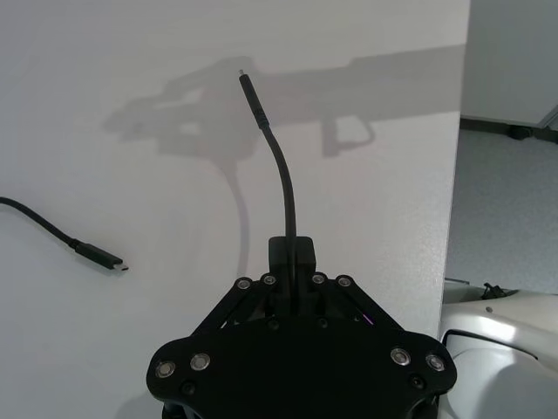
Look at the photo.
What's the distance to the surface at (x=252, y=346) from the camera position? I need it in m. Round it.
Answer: About 0.11 m
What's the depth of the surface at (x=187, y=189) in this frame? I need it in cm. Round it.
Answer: About 23 cm
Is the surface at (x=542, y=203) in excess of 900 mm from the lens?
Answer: Yes
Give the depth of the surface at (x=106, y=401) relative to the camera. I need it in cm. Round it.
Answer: About 18 cm
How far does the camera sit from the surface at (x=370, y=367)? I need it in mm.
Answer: About 100 mm
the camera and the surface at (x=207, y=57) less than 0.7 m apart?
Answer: Yes
